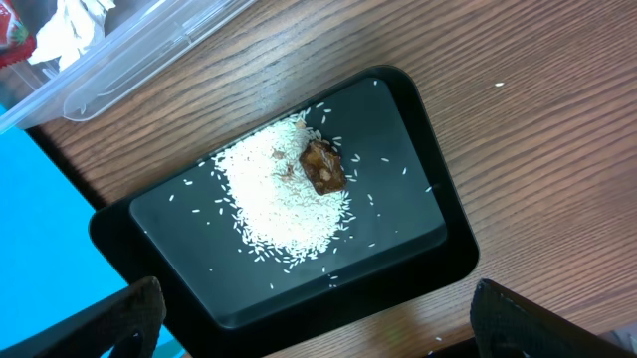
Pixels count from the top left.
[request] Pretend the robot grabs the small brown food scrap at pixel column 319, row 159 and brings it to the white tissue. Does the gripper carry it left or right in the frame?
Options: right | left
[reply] left
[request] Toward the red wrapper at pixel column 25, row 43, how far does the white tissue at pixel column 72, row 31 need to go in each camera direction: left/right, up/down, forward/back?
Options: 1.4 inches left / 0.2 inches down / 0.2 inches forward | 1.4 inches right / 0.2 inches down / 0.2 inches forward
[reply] 1.4 inches left / 0.2 inches down / 0.2 inches forward
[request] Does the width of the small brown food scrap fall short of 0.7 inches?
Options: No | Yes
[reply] No
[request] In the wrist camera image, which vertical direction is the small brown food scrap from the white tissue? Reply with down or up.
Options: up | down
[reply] down
